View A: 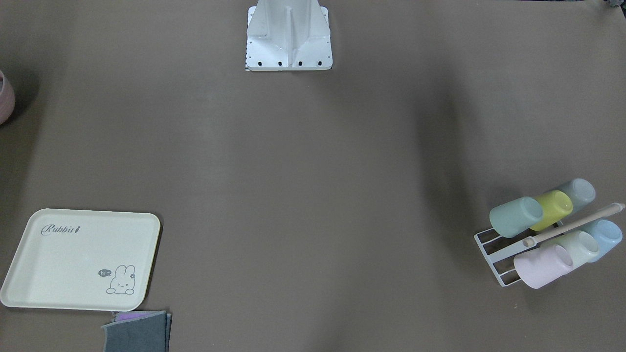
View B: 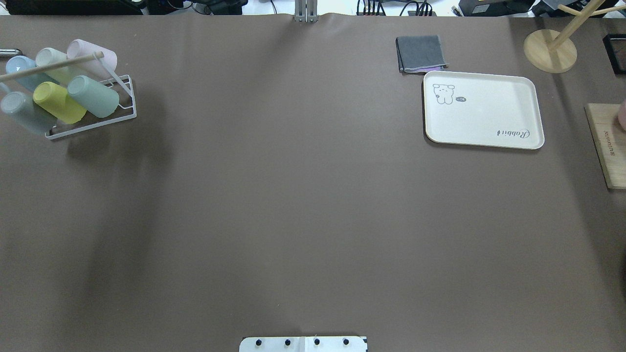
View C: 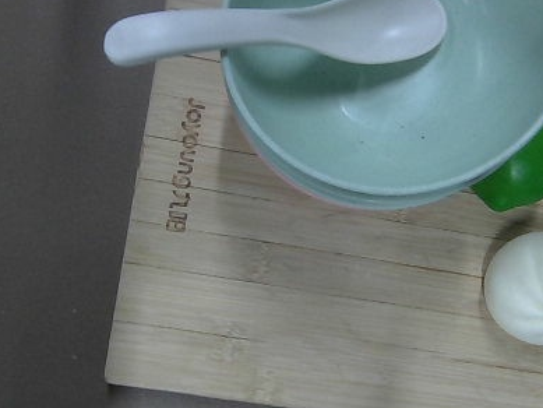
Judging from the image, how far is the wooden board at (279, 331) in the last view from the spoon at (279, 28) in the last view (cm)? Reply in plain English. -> I get 16.4 cm.
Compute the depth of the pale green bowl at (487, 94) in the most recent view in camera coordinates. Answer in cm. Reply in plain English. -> Somewhere near 27.4 cm.
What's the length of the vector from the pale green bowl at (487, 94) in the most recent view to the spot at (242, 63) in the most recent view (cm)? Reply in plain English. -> The distance is about 10.6 cm.
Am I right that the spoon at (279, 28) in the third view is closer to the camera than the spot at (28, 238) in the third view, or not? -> Yes
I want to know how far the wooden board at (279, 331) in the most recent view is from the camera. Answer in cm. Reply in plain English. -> 34.5 cm, roughly.
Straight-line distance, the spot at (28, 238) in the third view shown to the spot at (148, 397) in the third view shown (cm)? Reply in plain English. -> roughly 10.6 cm
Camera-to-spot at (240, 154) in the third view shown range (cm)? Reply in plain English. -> It's about 34.5 cm away.
